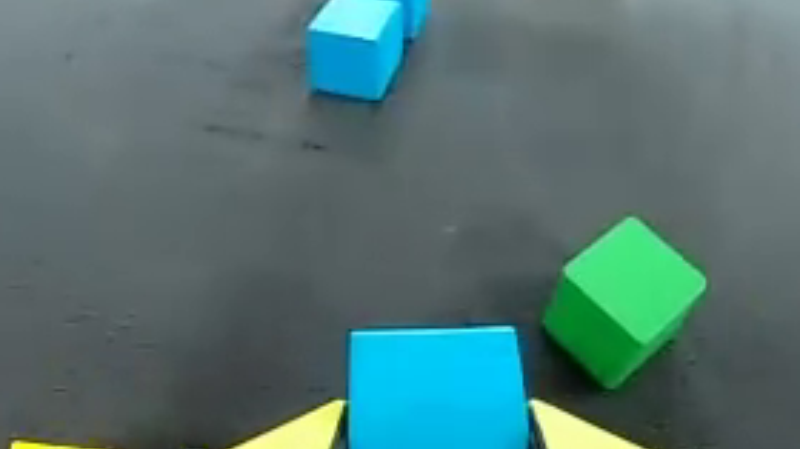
Printed on a clear overhead transparency and flipped over, which side of the green cube located at column 627, row 295 would the small solid blue cube located at column 438, row 404 show up on, right or left?
right

If I tell someone standing where the camera is to look right of the small solid blue cube located at column 438, row 404 to find the green cube located at column 627, row 295, is that correct advice?
yes

Making a collage where they overlap and the real depth order is kept, which of the green cube located at column 627, row 295 or the small solid blue cube located at column 438, row 404 goes behind?
the green cube

